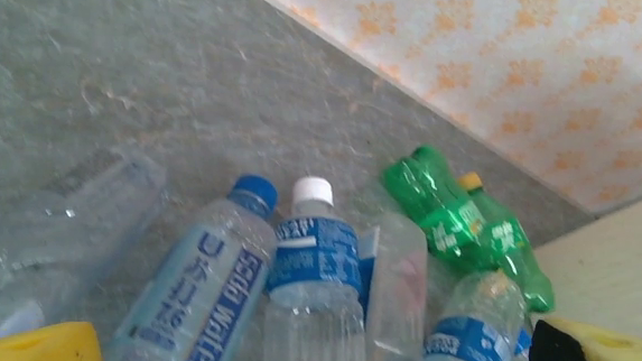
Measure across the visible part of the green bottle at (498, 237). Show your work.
Real size ≈ 15.6 cm
Endpoints: (466, 174), (536, 312)
Size in the image = √((536 - 466)² + (312 - 174)²) = 155 px
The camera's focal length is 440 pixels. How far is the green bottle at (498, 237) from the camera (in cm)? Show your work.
Distance from the camera = focal length · real size / size in the image = 440 · 15.6 / 155 = 44.3 cm
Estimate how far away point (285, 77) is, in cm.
44.3
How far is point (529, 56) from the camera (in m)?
0.571
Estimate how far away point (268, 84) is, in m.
0.423
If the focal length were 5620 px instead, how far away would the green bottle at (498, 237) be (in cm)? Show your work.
Distance from the camera = focal length · real size / size in the image = 5620 · 15.6 / 155 = 565.6 cm
